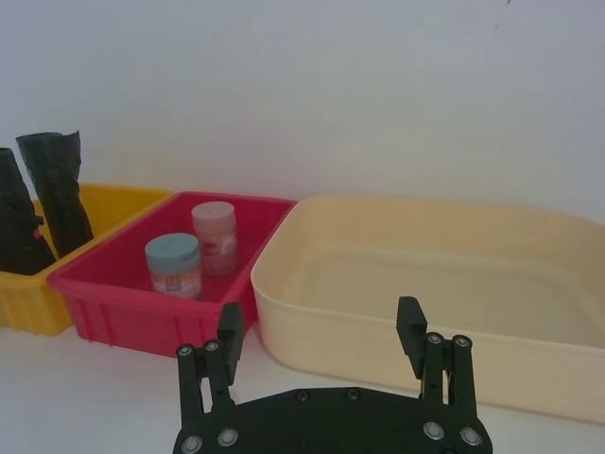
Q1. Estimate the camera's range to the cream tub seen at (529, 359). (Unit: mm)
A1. 253 millimetres

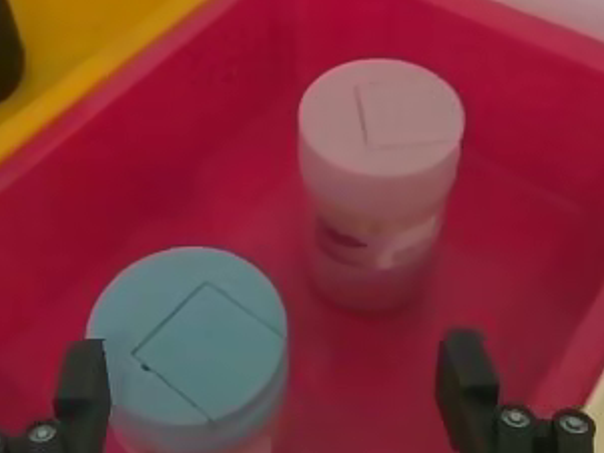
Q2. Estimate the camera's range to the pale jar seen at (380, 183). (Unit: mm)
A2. 229 millimetres

